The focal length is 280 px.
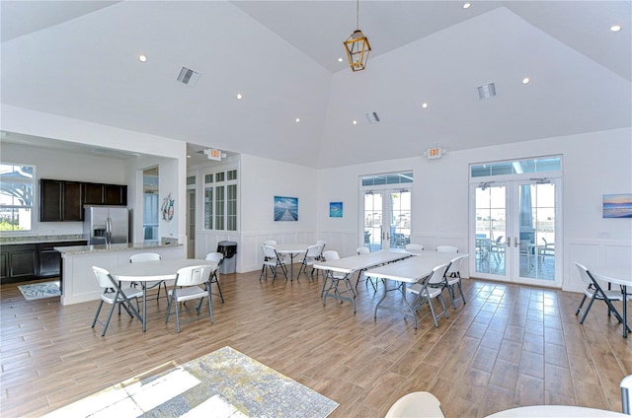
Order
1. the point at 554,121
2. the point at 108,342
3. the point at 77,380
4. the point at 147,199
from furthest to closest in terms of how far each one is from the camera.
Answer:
the point at 147,199 > the point at 554,121 > the point at 108,342 > the point at 77,380

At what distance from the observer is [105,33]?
3725 mm

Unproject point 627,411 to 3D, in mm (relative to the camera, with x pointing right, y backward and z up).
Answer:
(1281, -1163, -834)

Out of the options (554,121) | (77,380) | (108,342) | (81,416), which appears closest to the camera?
(81,416)

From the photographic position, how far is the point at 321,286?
5781 mm

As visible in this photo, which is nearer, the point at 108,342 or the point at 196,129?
the point at 108,342

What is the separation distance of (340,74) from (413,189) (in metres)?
3.36

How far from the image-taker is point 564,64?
4.53m

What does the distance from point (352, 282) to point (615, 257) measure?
4749 mm

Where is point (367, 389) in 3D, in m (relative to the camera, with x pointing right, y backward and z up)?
(0.43, -2.36, -1.51)

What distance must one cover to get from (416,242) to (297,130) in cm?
417

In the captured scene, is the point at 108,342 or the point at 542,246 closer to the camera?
the point at 108,342

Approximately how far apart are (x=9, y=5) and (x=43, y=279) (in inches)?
228

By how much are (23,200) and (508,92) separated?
1062 cm

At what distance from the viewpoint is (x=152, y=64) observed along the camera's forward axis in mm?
4320

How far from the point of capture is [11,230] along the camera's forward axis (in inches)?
254

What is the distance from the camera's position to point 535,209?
585 cm

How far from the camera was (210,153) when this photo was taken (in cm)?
649

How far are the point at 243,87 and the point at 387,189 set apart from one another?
4.54m

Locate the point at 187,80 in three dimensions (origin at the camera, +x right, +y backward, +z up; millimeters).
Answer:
(-2184, -4793, 2184)

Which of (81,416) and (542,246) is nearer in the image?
(81,416)

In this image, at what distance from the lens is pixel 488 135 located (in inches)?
240

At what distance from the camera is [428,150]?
6957 millimetres
